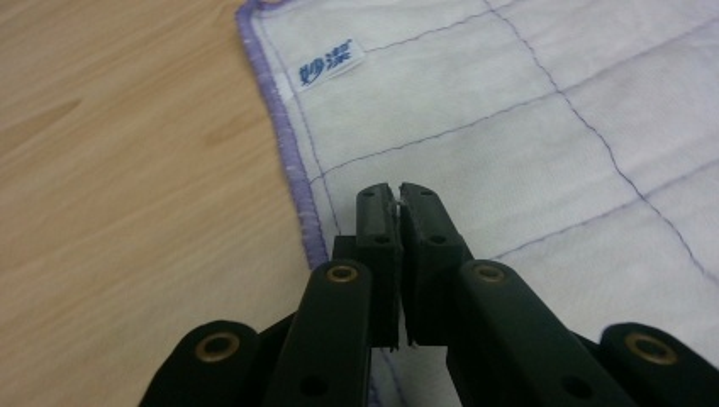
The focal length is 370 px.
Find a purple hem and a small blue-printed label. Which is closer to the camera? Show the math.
Purple hem: at (312, 239), depth ~ 11.6 cm
Small blue-printed label: at (331, 63), depth ~ 14.6 cm
Depths: 11.6 < 14.6
Closer to the camera: purple hem
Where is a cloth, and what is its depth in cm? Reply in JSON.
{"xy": [533, 105], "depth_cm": 12.9}
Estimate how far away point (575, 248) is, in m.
0.107
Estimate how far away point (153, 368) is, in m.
0.104
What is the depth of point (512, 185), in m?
0.117
